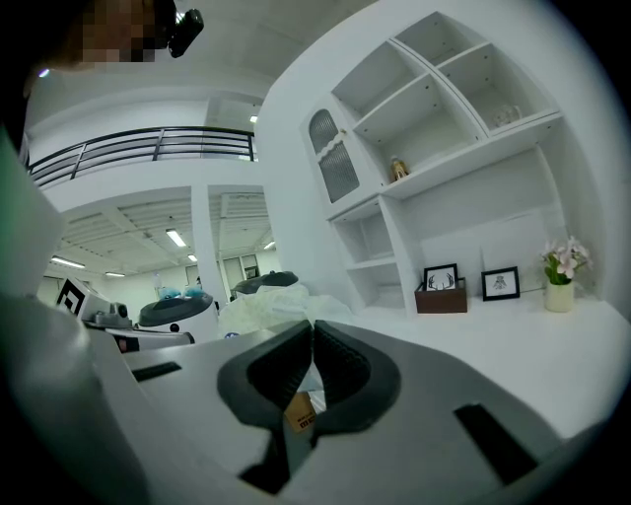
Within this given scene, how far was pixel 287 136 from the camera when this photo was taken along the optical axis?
1368mm

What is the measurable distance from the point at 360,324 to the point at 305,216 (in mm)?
1006

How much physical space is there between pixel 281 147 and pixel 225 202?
1470 millimetres

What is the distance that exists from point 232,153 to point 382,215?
2.683 metres

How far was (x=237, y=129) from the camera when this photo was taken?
6.937ft

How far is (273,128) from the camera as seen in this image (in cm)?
158.9

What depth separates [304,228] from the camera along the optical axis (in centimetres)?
137.1

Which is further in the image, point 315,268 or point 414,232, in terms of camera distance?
point 315,268

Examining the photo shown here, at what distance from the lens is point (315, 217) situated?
1.213 metres

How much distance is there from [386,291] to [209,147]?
3.146 metres

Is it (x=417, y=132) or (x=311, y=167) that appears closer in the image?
(x=417, y=132)

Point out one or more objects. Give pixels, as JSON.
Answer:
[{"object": "pack", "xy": [271, 308]}]

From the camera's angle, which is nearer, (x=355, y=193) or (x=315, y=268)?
(x=355, y=193)

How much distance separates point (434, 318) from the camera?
44.1 cm

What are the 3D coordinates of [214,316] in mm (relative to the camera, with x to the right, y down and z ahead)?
(-673, 432, 824)

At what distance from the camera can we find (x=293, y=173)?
1.372 meters

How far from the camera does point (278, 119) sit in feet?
4.803

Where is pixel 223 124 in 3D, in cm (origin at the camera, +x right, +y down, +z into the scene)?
(-164.8, -222.2, 190.4)
